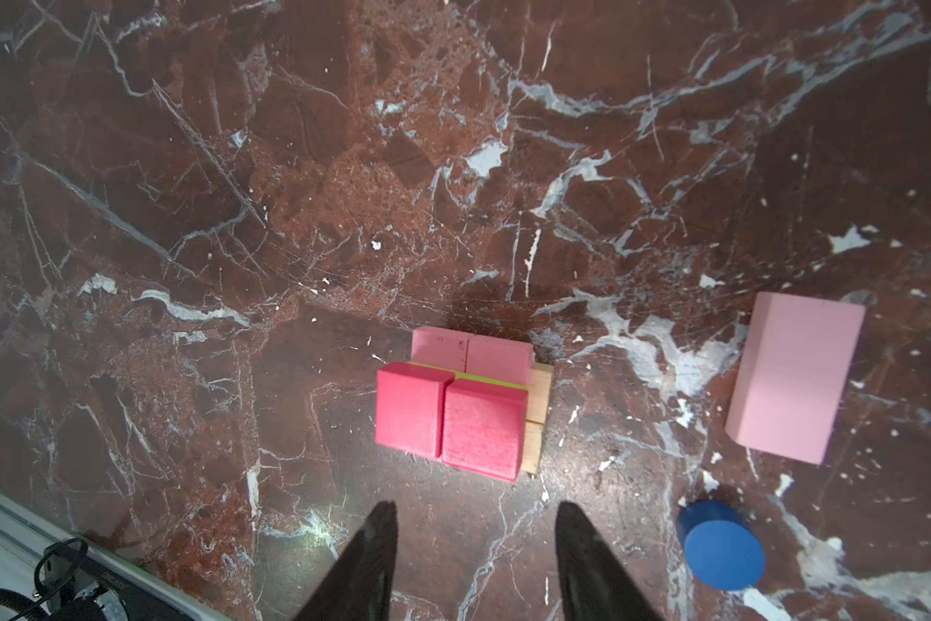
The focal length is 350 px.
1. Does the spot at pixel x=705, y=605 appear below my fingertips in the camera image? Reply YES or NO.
YES.
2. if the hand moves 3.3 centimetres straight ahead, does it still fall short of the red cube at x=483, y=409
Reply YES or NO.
YES.
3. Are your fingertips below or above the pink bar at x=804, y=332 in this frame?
Below.
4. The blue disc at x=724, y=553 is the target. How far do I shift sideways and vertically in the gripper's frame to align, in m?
Right by 0.110 metres, then down by 0.066 metres.
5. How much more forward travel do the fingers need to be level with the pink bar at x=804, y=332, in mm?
57 millimetres.
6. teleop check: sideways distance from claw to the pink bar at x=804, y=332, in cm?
Right by 13.0 centimetres.
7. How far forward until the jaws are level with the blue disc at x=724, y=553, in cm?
3.0 centimetres.
